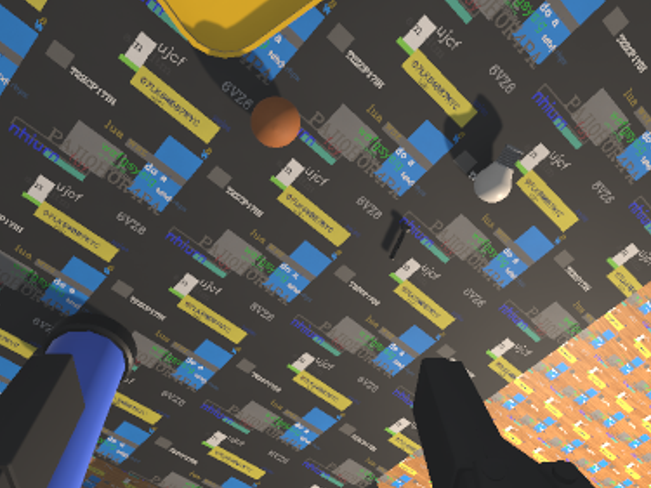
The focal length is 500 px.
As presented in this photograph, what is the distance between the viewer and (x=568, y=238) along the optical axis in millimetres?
494

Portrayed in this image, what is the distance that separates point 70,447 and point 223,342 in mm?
178

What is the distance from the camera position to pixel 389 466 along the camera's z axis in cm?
63.7

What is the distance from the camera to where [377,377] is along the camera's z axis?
0.563 meters

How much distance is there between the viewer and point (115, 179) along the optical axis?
42.7 centimetres

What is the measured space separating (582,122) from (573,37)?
0.242 ft

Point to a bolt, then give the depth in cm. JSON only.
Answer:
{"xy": [398, 244], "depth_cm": 47.4}

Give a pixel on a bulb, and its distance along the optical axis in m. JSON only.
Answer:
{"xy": [497, 176], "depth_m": 0.428}

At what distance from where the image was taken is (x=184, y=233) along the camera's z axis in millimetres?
458

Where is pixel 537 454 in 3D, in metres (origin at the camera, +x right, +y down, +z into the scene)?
(0.834, 0.833, 2.029)

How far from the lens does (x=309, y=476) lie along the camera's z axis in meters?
0.636

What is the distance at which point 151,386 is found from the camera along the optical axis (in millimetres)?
544

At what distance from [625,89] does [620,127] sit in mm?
33

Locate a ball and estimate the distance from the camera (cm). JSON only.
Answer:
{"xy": [275, 122], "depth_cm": 37.5}

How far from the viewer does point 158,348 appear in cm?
51.9

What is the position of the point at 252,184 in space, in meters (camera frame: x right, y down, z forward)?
(-0.066, -0.053, 0.440)

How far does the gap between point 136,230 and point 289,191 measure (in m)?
0.146
